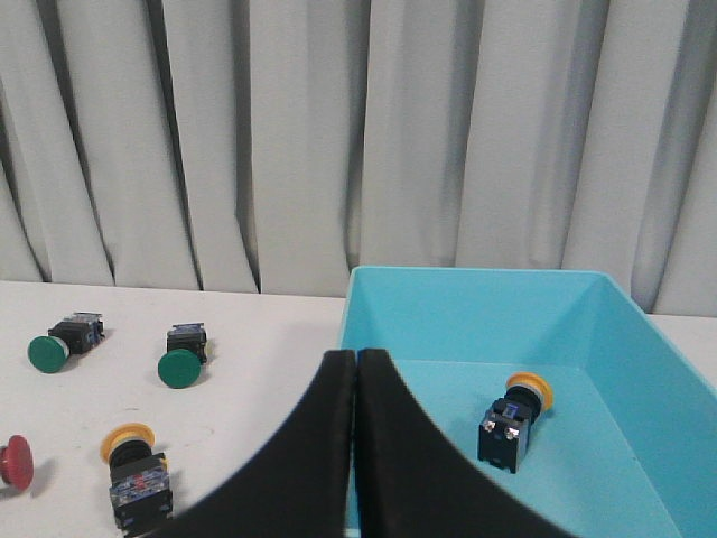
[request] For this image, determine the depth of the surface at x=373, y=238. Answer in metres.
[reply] 0.658 metres.
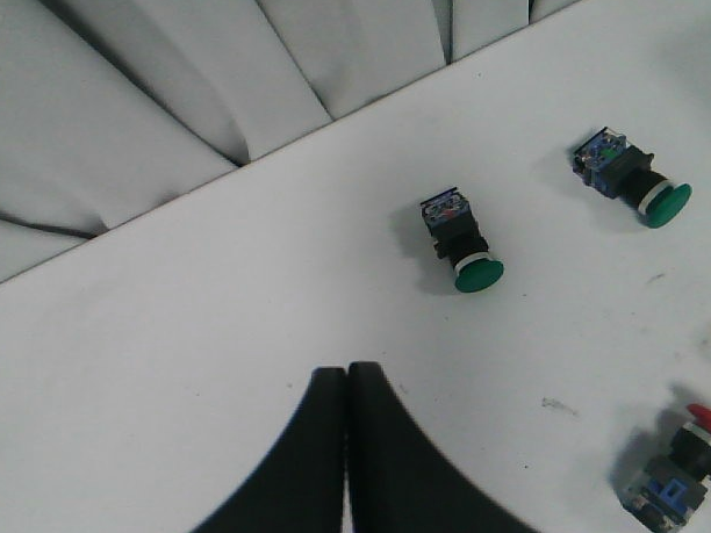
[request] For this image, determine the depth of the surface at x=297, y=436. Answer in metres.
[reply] 0.082 metres.
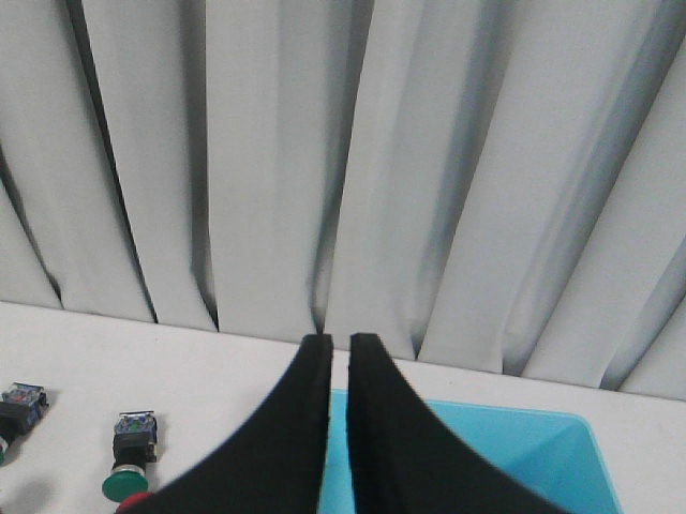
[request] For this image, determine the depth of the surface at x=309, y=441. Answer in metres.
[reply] 0.070 metres.
